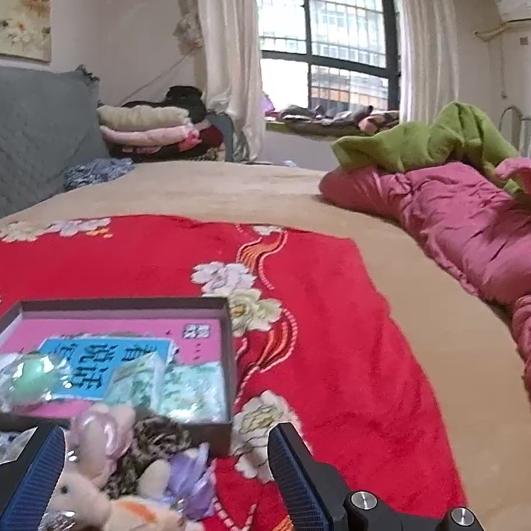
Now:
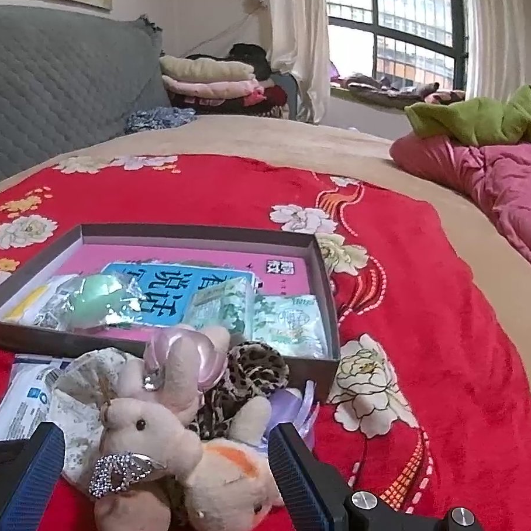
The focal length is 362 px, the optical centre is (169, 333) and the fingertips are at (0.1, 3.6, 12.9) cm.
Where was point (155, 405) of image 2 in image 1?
[74, 474]
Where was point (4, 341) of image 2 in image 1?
out of view
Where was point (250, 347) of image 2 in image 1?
[151, 420]
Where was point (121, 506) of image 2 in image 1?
out of view
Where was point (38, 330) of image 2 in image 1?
out of view
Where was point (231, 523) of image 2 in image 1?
out of view
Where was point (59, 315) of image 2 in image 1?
[4, 395]
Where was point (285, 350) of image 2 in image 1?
[187, 415]
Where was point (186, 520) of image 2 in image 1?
out of view
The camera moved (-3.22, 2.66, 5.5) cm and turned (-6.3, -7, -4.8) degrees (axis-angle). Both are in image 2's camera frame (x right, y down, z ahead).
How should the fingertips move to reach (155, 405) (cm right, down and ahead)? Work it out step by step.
Match in image 1: (74, 474)
Lens distortion: too large to triangulate
Estimated depth ≈ 16.7 cm
Right of the camera = (x − centre x) × depth ÷ focal length = (155 − 169) × 16.7 ÷ 362 = -0.6 cm
Down from the camera = (y − centre y) × depth ÷ focal length = (405 − 333) × 16.7 ÷ 362 = 3.3 cm
From the fingertips = (right, down, depth) − fingertips = (-0.6, 3.3, 16.7) − (0.1, 3.6, 12.9) = (-0.7, -0.3, 3.8) cm
Would closing now pinch that exact spot? no
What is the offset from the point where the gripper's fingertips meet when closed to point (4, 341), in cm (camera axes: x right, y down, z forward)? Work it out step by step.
Match in image 1: out of view, so can't triangulate
Estimated depth ≈ 28.4 cm
Right of the camera ≈ -14.0 cm
Down from the camera ≈ 0.7 cm
From the fingertips = (right, down, depth) − fingertips = (-14.0, 0.7, 28.4) − (0.1, 3.6, 12.9) = (-14.1, -2.9, 15.5) cm
Would closing now pinch that exact spot? no
